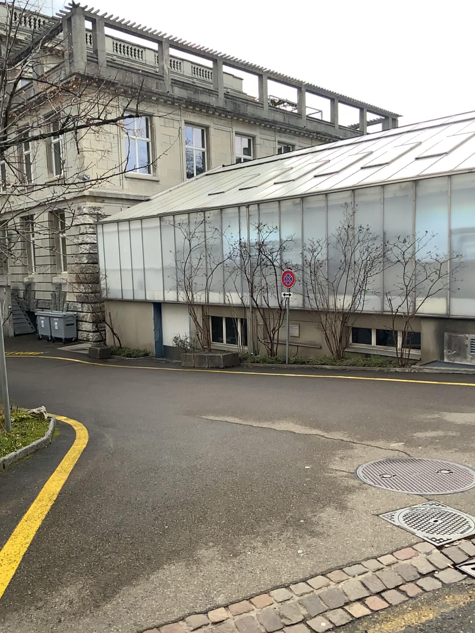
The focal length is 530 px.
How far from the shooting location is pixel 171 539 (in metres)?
3.20

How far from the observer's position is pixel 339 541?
10.2 ft

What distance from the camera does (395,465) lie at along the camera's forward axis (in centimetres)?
446

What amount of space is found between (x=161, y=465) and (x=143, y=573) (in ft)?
6.21

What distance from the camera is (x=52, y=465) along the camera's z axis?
15.5 ft

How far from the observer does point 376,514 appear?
348 centimetres

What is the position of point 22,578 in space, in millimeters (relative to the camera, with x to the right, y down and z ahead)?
(-1144, 1438, 2812)

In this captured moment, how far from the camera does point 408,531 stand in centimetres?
319

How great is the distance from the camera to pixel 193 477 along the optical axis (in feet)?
14.3

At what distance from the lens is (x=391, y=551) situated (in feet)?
9.84

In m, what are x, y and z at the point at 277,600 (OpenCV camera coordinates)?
(0.20, 1.41, 2.55)

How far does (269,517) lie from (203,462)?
1.35 m

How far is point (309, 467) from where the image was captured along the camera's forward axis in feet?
14.7

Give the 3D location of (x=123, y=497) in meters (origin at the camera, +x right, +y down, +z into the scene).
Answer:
(-0.84, 1.40, 3.93)
